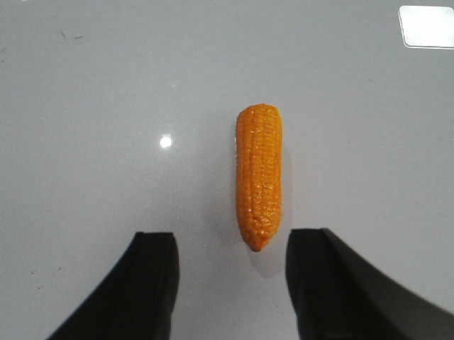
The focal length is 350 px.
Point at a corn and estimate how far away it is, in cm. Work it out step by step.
Pixel: (259, 124)
Edge pixels: (258, 104), (258, 251)
Size in pixels = 251 - 104 = 147 px
True size ≈ 13.3 cm
Distance from the camera = focal length · true size / size in pixels = 350 · 13.3 / 147 = 31.7 cm
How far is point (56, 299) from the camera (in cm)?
29.6
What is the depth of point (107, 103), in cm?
38.9
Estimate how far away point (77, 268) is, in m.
0.31
